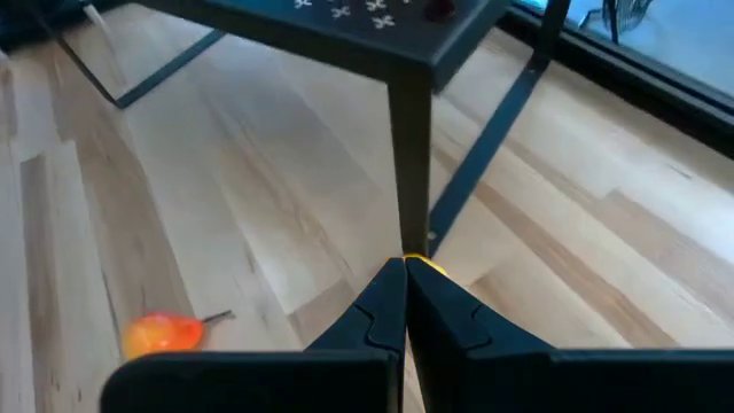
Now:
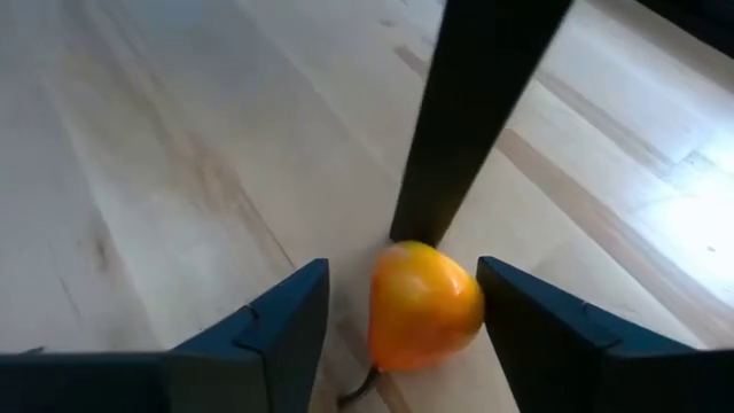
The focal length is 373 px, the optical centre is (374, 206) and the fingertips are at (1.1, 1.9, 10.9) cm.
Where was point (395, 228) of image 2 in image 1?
[403, 247]
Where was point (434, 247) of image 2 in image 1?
[425, 257]
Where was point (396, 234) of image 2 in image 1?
[405, 250]
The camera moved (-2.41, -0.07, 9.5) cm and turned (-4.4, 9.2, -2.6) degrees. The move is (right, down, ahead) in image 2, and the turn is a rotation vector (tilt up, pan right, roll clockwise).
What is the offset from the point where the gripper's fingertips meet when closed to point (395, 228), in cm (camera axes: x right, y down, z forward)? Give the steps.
Same point in image 1: (403, 247)
Lens distortion: small
With the camera's turn undone = (403, 247) rotated by (4.4, -9.2, 2.6) degrees = (342, 218)
Shift in x = 342 - 395 = -53 px
Pixels from centre = 342 - 374 = -32 px
Depth = (focal length * move right - pixels from centre * move ahead) / shift = (373 * (-2.41) - (-32) * 9.5) / (-53) = (-898.93 - (-304)) / (-53) = -594.93 / (-53) = 11.2 cm
Right of the camera = (x - centre x) * depth / focal length = (395 - 374) * 11.2 / 373 = 0.6 cm
Down from the camera = (y - centre y) * depth / focal length = (228 - 206) * 11.2 / 373 = 0.7 cm
From the fingertips = (right, down, depth) - fingertips = (0.6, 0.7, 11.2) - (1.1, 1.9, 10.9) = (-0.5, -1.2, 0.3) cm
Between the fingers? maybe
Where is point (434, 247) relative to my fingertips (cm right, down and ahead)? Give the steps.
Same point in image 1: (425, 257)
Lens distortion: small
With the camera's turn undone = (425, 257) rotated by (4.4, -9.2, 2.6) degrees = (363, 229)
Shift in x = 363 - 434 = -71 px
Pixels from centre = 363 - 374 = -11 px
Depth = (focal length * move right - pixels from centre * move ahead) / shift = (373 * (-2.41) - (-11) * 9.5) / (-71) = (-898.93 - (-104.5)) / (-71) = -794.43 / (-71) = 11.2 cm
Right of the camera = (x - centre x) * depth / focal length = (434 - 374) * 11.2 / 373 = 1.8 cm
Down from the camera = (y - centre y) * depth / focal length = (247 - 206) * 11.2 / 373 = 1.2 cm
From the fingertips = (right, down, depth) - fingertips = (1.8, 1.2, 11.2) - (1.1, 1.9, 10.9) = (0.7, -0.7, 0.3) cm
Between the fingers? yes
